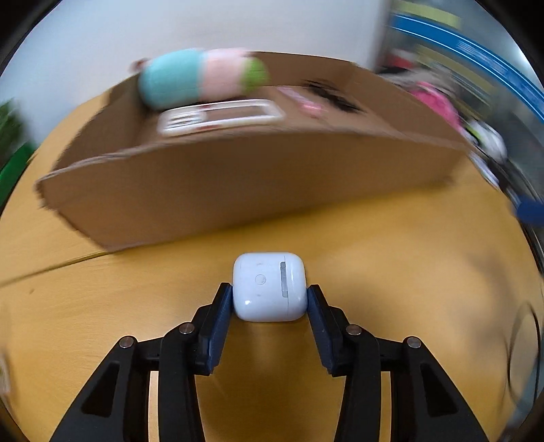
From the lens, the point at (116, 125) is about 16 centimetres away.
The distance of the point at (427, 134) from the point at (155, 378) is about 44 centimetres.
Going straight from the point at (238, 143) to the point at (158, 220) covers 7 centimetres.
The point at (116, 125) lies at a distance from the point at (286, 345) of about 26 centimetres.
